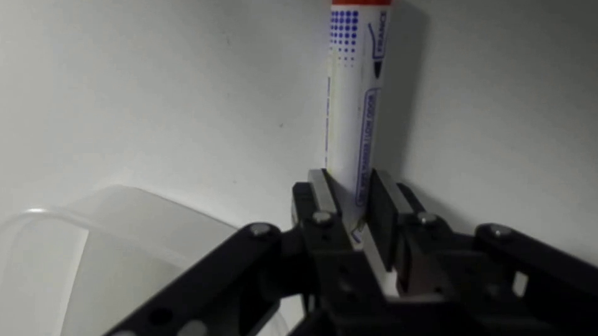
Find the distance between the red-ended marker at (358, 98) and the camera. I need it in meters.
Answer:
Close to 0.153 meters.
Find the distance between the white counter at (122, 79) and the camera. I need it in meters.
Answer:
Close to 0.181 meters.
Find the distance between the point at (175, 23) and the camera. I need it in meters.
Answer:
Close to 0.173 meters.
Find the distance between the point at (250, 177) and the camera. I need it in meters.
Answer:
Close to 0.193 meters.
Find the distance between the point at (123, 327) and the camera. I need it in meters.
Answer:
Close to 0.088 meters.
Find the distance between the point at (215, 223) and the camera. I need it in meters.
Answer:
Close to 0.200 meters.
